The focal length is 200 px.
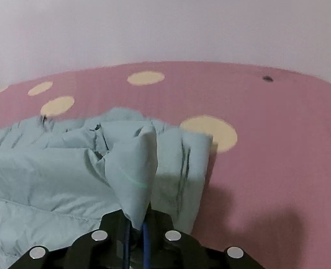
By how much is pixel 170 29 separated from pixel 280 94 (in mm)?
398

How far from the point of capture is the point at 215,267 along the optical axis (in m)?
0.066

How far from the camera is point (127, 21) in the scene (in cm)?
60.1

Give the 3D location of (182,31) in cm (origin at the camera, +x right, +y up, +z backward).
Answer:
(6.5, 34.3, -60.9)

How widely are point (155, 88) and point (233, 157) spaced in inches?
11.01

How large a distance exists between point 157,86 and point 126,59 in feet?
0.852

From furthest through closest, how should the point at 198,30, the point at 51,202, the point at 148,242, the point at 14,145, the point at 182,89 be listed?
the point at 198,30 → the point at 182,89 → the point at 14,145 → the point at 51,202 → the point at 148,242

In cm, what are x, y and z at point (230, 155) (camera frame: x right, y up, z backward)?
(10.4, -3.1, -30.5)

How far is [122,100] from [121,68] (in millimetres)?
239

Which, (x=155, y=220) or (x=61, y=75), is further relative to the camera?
(x=61, y=75)

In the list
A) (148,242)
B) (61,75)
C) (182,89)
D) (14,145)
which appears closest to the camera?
(148,242)

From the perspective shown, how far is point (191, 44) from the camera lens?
632 mm

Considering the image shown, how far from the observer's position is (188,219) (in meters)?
0.199

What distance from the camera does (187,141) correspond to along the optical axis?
0.287 meters

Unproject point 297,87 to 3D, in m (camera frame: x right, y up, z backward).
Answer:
(0.411, 0.149, -0.509)

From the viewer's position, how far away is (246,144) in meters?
0.323

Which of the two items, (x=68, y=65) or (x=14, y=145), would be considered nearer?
(x=14, y=145)

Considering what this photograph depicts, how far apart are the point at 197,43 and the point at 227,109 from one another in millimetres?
335

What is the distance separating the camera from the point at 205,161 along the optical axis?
10.43 inches

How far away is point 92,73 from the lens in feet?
2.118

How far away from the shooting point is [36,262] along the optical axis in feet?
0.170

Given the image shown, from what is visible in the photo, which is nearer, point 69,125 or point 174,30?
point 69,125

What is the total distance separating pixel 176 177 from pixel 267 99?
0.352 metres
